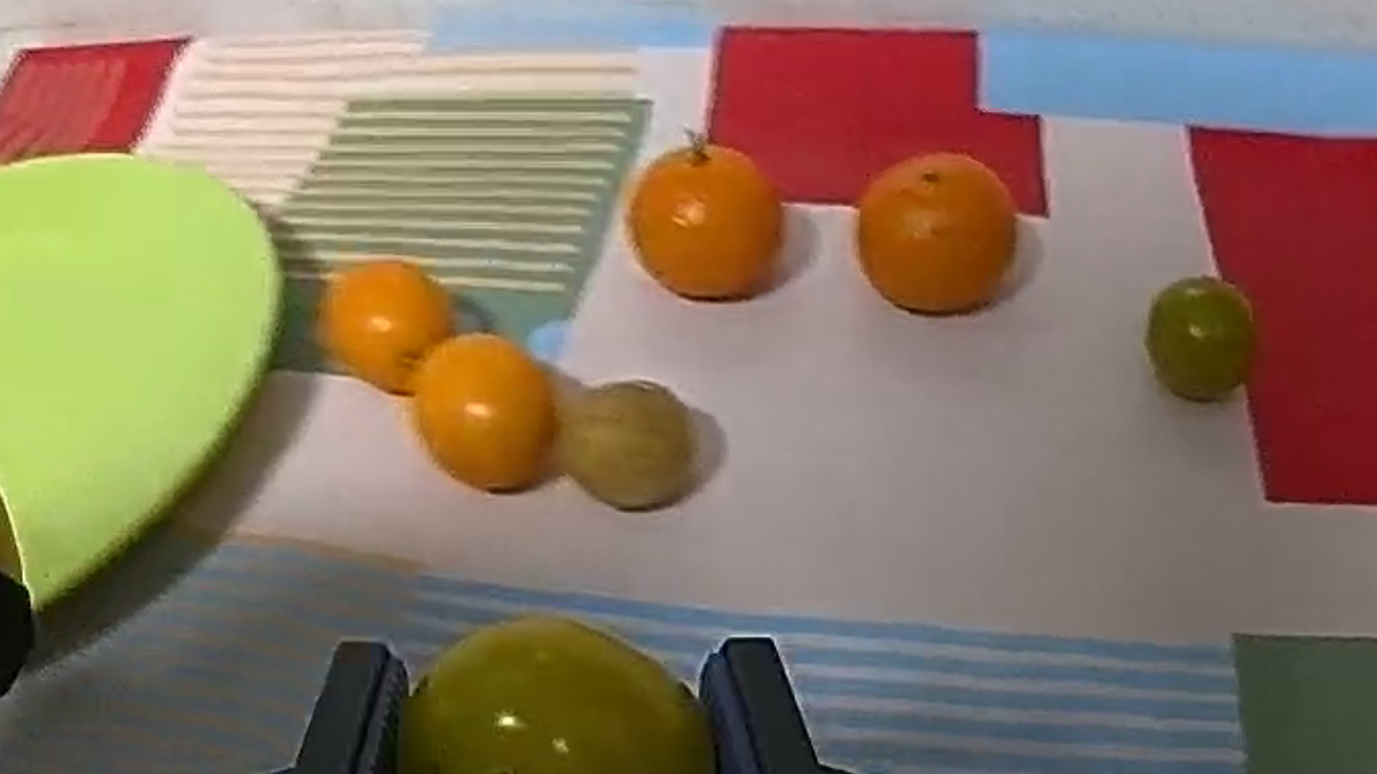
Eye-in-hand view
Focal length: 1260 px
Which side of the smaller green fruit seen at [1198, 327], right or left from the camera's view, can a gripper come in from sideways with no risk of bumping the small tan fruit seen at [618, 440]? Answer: right
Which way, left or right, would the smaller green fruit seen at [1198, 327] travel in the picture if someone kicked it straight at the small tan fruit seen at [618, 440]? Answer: left
